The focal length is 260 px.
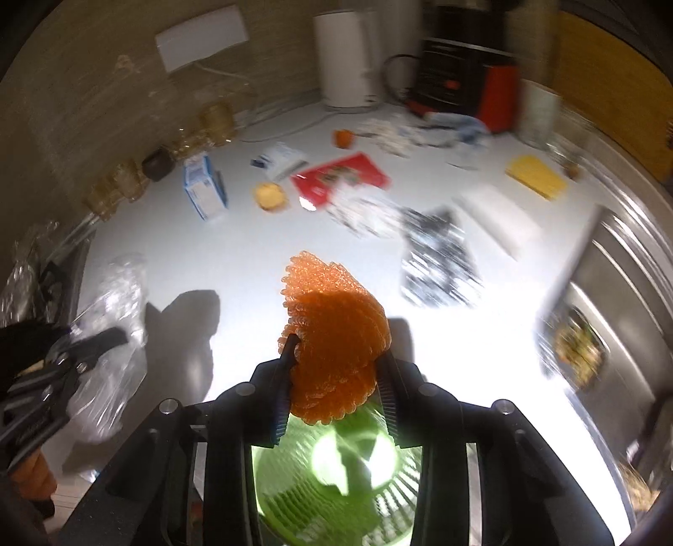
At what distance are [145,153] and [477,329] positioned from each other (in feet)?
2.336

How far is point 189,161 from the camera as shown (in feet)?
1.095

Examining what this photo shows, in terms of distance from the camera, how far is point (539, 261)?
0.230m

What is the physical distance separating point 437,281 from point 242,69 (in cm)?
61.5

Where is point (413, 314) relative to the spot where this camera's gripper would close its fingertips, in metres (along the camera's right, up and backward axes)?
(0.067, 0.003, -0.092)

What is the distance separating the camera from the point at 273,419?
69 millimetres

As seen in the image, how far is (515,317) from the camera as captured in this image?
0.663 feet

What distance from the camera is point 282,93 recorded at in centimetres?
53.3

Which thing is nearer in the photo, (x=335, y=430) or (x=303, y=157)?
(x=335, y=430)

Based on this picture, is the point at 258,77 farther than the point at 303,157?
Yes

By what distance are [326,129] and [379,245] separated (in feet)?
1.070

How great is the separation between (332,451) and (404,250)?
20.0 centimetres

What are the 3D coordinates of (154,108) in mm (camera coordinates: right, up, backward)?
(-408, 378, -379)

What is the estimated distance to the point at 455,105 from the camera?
1.171ft

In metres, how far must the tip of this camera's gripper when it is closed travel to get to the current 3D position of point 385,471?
0.111

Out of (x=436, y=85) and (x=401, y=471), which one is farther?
(x=436, y=85)

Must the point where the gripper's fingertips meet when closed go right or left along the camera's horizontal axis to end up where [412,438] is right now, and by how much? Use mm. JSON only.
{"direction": "right", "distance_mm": 22}

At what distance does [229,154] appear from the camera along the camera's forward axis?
45.7cm

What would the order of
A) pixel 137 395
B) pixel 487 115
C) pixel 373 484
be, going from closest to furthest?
pixel 373 484 → pixel 137 395 → pixel 487 115

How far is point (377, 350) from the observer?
109 millimetres

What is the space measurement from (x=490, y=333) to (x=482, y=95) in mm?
406

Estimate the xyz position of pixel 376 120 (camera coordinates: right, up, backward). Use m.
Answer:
(0.068, 0.269, -0.384)

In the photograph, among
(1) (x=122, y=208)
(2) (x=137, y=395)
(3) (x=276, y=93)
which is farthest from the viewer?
(3) (x=276, y=93)

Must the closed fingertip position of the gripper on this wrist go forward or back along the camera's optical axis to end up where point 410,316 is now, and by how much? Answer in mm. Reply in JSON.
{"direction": "forward", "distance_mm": 91}

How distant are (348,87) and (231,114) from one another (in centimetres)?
26.6

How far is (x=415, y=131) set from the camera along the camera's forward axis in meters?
0.370

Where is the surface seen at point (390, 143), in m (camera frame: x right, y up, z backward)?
(0.085, 0.211, -0.365)
